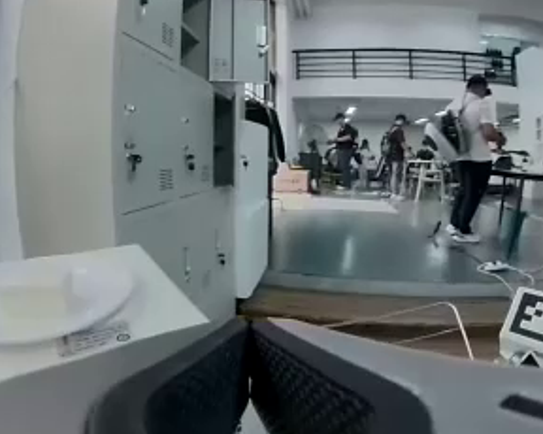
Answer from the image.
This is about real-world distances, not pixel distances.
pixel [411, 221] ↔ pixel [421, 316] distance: 2.1 metres
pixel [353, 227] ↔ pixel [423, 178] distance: 2.3 metres
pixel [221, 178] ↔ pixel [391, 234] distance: 2.3 metres
